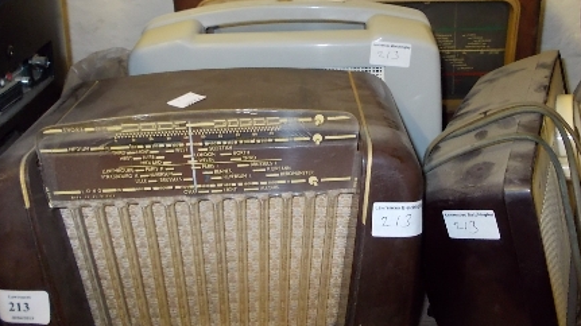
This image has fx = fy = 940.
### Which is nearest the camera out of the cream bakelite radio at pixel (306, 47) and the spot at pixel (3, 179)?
spot at pixel (3, 179)

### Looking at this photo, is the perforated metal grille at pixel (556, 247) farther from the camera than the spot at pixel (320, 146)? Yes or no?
yes

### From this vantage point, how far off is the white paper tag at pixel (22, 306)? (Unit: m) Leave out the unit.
0.710

